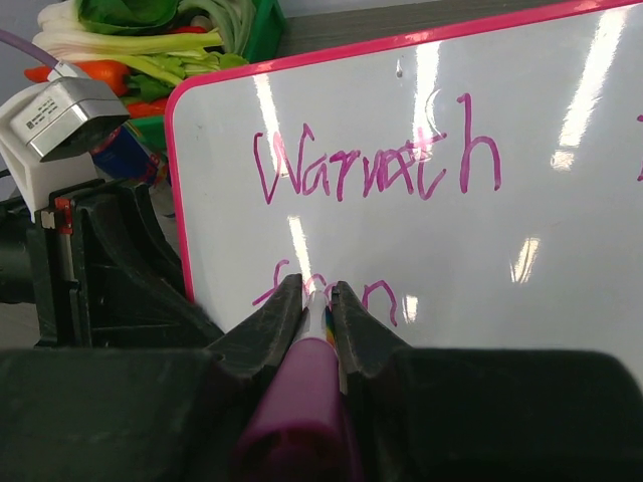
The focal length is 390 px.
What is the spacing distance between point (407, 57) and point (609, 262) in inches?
5.00

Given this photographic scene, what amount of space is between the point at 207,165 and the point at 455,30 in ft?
0.488

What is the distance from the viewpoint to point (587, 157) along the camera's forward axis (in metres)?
0.164

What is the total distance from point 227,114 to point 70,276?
0.404 feet

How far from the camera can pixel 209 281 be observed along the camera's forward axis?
0.808ft

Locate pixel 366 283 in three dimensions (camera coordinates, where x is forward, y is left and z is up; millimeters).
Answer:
(208, -23, -23)

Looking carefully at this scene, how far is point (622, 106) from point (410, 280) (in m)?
0.114

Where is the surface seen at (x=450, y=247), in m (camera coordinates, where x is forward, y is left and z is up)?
(0.189, -0.061, -0.003)

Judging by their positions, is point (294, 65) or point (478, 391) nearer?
point (478, 391)

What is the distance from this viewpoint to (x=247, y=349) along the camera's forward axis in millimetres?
81

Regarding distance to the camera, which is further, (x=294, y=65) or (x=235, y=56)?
(x=235, y=56)

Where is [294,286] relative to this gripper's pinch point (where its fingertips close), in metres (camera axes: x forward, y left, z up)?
(-0.013, 0.007, 0.002)

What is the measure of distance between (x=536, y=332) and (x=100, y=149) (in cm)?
35.6

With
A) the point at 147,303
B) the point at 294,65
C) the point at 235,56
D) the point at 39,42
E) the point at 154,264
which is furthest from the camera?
the point at 39,42

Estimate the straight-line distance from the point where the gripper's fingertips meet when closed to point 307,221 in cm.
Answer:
7.2

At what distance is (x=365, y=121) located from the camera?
195 millimetres

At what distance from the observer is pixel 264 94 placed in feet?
0.696

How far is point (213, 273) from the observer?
0.244m

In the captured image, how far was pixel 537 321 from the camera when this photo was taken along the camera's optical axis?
17.9cm

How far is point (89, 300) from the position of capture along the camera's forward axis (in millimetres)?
215

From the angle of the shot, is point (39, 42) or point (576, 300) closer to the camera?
point (576, 300)

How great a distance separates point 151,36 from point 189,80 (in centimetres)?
30.7

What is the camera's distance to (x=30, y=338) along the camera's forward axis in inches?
17.73

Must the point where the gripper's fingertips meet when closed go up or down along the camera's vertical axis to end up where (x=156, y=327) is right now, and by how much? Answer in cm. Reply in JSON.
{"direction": "down", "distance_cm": 3.4}

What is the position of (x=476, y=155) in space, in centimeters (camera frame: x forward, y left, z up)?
(17.9, -7.0, 3.9)

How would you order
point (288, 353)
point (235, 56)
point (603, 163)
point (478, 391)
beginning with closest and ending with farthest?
point (478, 391) < point (288, 353) < point (603, 163) < point (235, 56)

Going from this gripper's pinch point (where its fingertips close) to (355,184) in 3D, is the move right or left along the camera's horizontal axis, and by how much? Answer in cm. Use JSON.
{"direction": "right", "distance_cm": 1.9}
